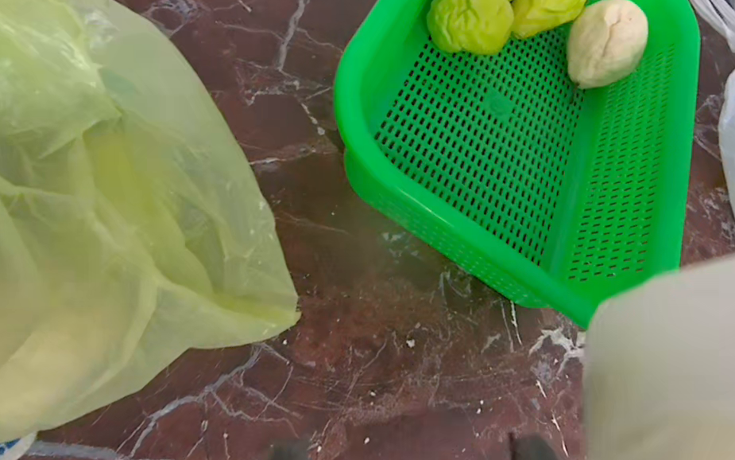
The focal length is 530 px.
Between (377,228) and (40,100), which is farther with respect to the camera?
(377,228)

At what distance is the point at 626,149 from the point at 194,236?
1.223ft

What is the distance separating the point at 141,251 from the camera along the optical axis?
224 mm

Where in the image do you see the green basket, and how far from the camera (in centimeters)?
(354, 100), 31.1 centimeters

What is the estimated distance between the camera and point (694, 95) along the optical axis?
433 mm

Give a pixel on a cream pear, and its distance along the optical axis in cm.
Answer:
(606, 40), 47.9 cm

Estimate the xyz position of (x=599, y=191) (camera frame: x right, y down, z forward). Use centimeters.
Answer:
(20.6, -3.3, 45.6)

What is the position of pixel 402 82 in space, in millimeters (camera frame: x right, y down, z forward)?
(31, -119, 442)

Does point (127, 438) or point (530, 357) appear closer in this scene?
point (127, 438)

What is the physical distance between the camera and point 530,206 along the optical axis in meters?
0.453

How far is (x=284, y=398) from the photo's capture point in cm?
34.4

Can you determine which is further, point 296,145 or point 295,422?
point 296,145

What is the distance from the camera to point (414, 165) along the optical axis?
0.423 m

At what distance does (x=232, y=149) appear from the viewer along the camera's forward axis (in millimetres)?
282

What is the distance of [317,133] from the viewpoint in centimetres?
40.6

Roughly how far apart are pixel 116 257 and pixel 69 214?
0.91 inches

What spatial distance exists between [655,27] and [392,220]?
340mm

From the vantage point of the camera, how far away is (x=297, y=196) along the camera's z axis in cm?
38.5

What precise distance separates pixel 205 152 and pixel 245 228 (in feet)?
0.140
